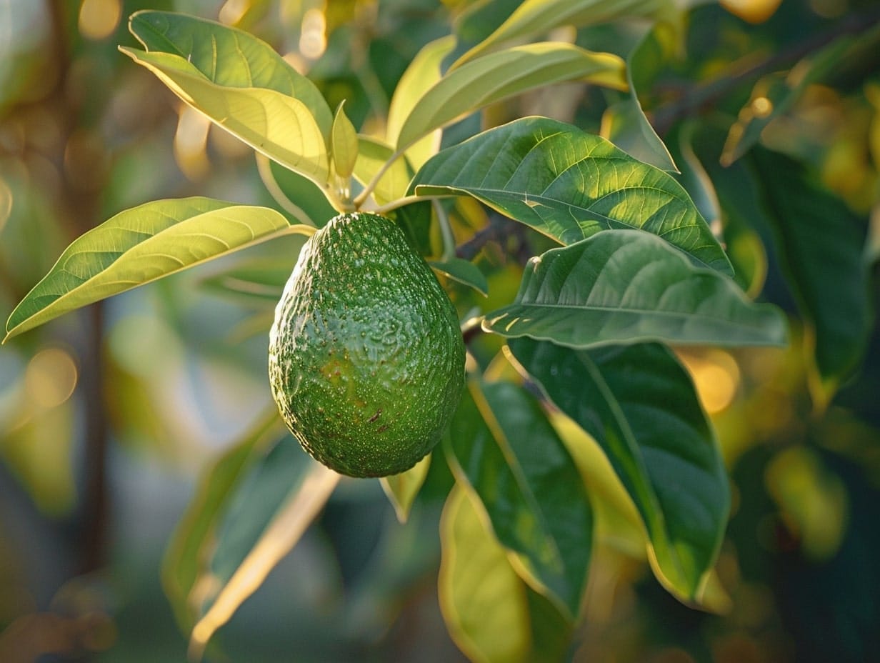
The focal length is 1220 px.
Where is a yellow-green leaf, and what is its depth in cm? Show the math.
Location: (506, 82)
Edges: (401, 128), (618, 57)
Size in the image = √((618 − 401)² + (128 − 57)²) = 228 px
Real size ≈ 9.6 cm
Depth = focal length × real size ÷ size in the image = 1220 × 9.6 ÷ 228 = 51.4 cm
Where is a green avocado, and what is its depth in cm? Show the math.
Location: (366, 349)
Edges: (356, 212), (376, 474)
Size in the image = √((376 − 356)² + (474 − 212)²) = 263 px
Real size ≈ 10.2 cm
Depth = focal length × real size ÷ size in the image = 1220 × 10.2 ÷ 263 = 47.3 cm
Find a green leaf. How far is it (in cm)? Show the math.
Location: (569, 186)
Edges: (440, 151), (717, 241)
Size in the image = √((717 − 440)² + (241 − 151)²) = 291 px
Real size ≈ 11.2 cm
Depth = focal length × real size ÷ size in the image = 1220 × 11.2 ÷ 291 = 47.0 cm
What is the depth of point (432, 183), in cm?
49.3
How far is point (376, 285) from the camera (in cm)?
48.1
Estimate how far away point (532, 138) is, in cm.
47.8
